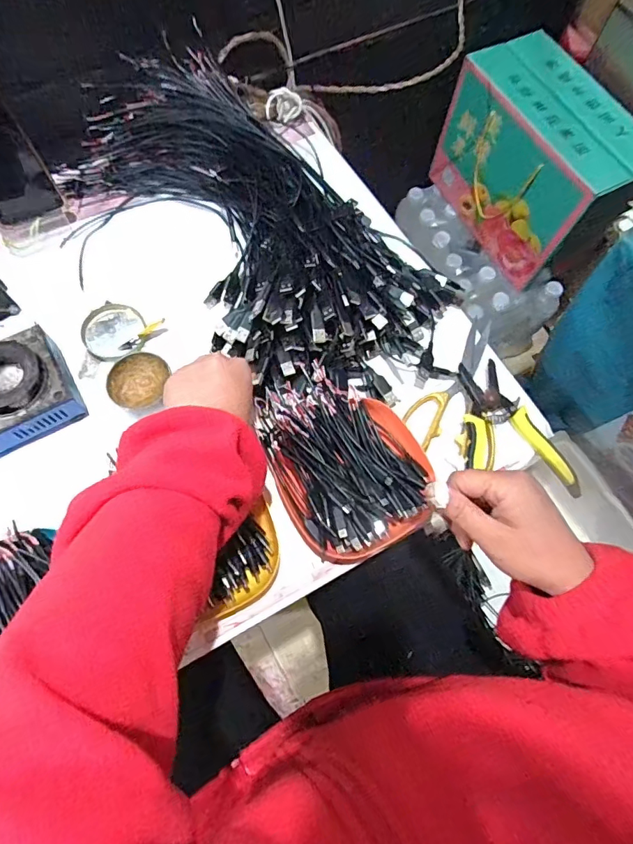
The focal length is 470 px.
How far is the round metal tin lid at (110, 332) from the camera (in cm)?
51.5
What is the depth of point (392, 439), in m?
0.42
